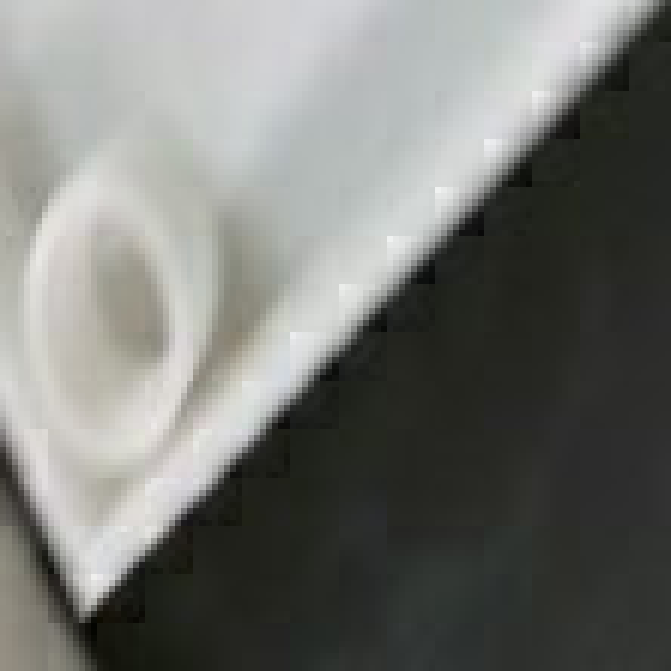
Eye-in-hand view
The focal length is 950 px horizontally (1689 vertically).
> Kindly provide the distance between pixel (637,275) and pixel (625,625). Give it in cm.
4.8 cm
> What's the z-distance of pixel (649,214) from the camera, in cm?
19.8 cm
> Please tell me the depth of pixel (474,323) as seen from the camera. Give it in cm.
20.7 cm
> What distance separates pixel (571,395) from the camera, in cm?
20.7 cm
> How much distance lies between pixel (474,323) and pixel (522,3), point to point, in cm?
3.9 cm
